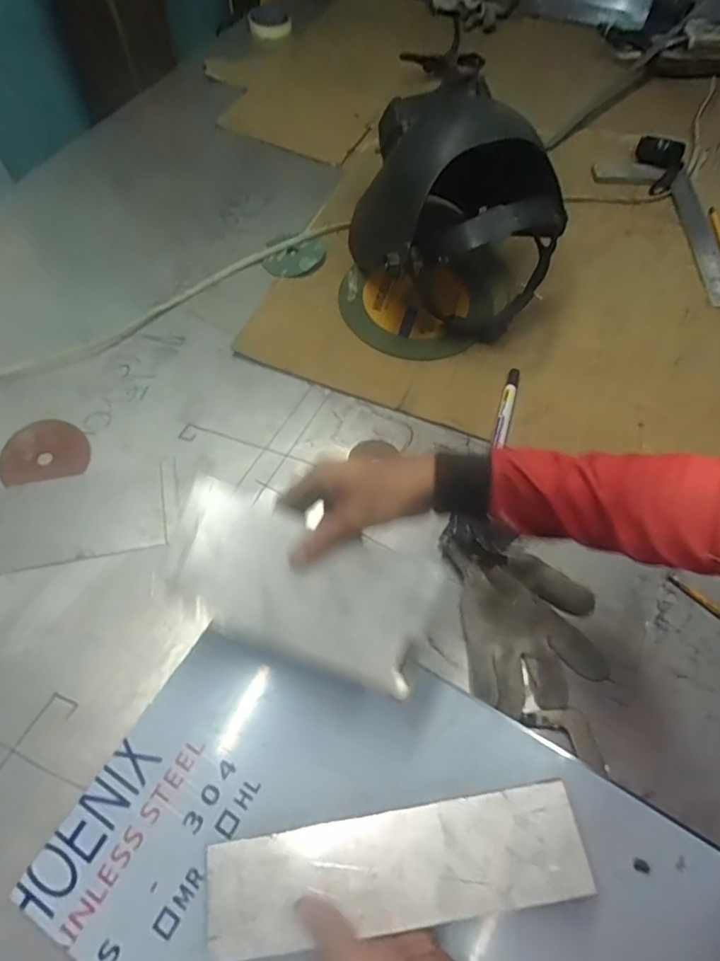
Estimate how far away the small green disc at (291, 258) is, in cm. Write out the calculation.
Opposite edges: (267, 273), (325, 246)
Actual size ≈ 9.1 cm
Size in pixels = √((325 - 267)² + (273 - 246)²) = 64 px
Focal length ≈ 560 px
Depth = focal length · actual size / size in pixels = 560 · 9.1 / 64 = 79.6 cm
